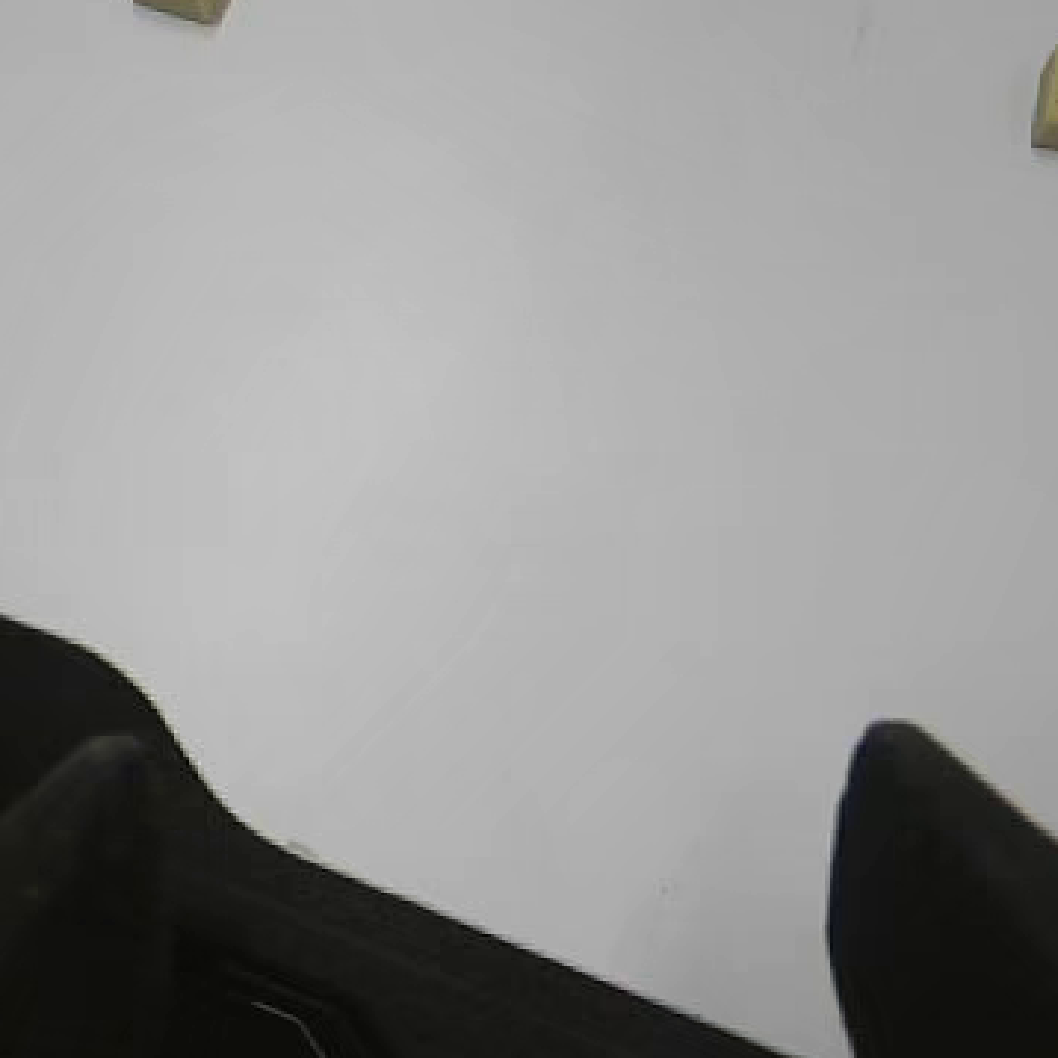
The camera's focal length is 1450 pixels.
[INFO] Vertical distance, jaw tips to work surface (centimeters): 19
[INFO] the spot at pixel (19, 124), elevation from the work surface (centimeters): 0
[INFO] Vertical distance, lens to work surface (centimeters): 31
